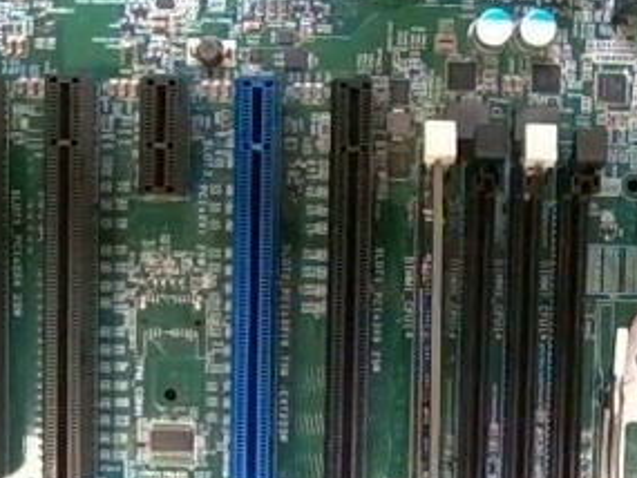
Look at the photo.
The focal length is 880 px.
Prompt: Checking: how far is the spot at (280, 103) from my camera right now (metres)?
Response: 0.197 m

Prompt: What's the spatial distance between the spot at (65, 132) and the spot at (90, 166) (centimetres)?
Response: 0.9 cm

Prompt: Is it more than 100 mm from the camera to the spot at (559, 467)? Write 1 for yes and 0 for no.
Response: 1

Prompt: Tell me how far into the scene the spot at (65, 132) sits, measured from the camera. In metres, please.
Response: 0.191 m

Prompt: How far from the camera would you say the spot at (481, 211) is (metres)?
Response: 0.191 m

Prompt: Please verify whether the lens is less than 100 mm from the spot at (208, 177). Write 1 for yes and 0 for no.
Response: 0

